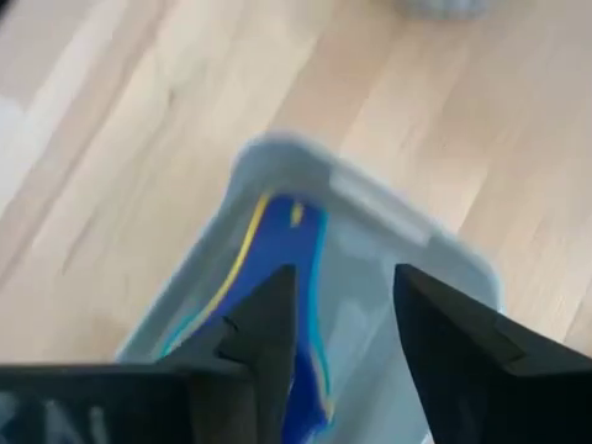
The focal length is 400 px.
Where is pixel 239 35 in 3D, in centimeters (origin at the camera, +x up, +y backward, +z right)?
(12.3, -26.3, -3.7)

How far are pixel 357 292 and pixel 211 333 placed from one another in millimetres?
188

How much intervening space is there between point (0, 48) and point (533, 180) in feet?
1.174

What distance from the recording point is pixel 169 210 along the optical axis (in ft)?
0.830

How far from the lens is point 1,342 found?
0.809 feet

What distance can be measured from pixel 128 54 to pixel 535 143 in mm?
275

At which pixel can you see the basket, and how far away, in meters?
(348, 185), 0.188 meters

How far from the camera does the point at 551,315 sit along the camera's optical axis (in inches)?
9.73

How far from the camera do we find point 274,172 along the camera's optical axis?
205mm

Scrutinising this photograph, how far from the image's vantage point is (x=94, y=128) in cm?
25.7

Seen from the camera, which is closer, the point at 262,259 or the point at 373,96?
the point at 262,259

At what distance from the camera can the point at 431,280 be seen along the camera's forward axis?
0.097 m

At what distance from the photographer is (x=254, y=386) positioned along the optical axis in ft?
0.205

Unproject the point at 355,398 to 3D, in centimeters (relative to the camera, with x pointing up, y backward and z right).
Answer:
(-11.0, -24.3, 3.7)

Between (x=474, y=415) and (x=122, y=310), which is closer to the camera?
(x=474, y=415)

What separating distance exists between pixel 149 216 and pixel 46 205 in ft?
0.215

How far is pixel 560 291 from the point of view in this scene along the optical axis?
24.8 centimetres

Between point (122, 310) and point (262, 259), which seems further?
point (122, 310)
